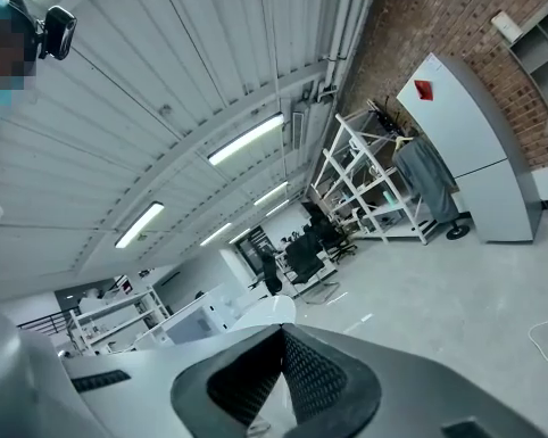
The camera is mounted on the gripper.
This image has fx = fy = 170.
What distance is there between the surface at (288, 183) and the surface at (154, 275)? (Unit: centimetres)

Approximately 413.4 cm

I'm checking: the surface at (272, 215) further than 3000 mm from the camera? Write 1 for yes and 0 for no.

1

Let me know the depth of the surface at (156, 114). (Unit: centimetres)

Approximately 149.9 cm

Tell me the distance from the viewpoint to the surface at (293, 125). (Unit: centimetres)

Approximately 292.3 cm

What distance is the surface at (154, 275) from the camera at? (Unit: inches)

Approximately 144.5 in

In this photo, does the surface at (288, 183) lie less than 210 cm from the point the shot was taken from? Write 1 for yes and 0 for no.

0

